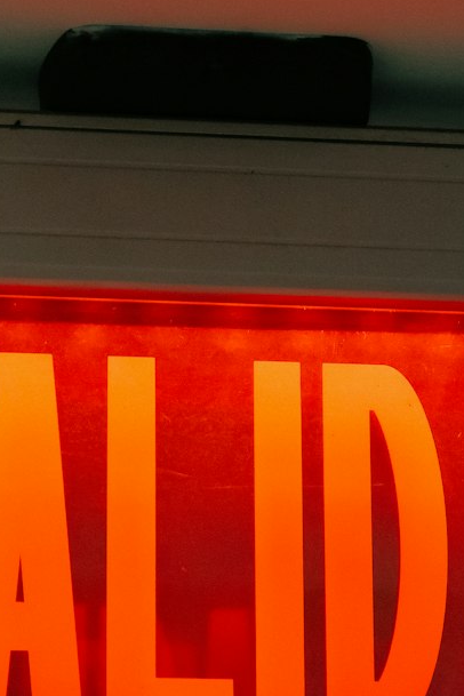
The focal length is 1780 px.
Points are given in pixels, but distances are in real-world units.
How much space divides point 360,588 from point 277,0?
491mm

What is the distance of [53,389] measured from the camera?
4.60 ft

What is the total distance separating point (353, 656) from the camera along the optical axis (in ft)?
4.49

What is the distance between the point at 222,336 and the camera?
1443 mm

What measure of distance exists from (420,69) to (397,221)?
21 centimetres

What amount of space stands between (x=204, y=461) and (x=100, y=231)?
199 millimetres

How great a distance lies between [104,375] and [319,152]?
256mm

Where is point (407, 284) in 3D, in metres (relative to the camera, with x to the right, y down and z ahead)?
(0.14, -0.05, 1.43)

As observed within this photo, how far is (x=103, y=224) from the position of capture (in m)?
1.42

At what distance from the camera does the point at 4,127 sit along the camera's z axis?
1.44 metres

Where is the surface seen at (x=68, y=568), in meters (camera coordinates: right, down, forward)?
(-0.13, 0.17, 1.36)

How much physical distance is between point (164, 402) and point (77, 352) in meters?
0.08

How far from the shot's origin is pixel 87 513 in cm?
137

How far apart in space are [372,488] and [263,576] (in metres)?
0.11

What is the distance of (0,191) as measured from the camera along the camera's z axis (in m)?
1.43

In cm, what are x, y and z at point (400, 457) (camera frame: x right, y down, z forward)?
(13, 9, 141)

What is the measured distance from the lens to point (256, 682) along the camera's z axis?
1351 millimetres

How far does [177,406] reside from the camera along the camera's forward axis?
141cm
